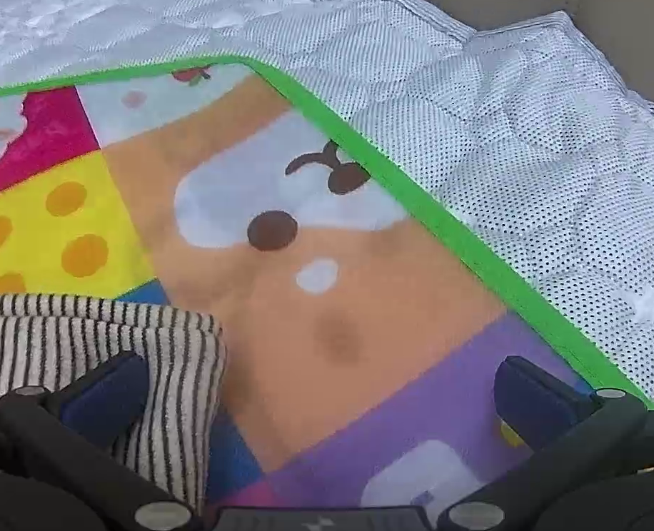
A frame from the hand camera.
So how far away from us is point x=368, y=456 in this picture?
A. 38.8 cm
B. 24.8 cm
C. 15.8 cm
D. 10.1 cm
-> C
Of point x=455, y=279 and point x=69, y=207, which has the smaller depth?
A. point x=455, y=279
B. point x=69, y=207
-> A
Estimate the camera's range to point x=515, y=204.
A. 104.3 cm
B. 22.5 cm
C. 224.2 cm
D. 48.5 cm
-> B
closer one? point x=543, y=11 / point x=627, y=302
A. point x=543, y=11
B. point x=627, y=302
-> B
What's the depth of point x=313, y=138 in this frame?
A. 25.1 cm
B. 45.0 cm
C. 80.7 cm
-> A
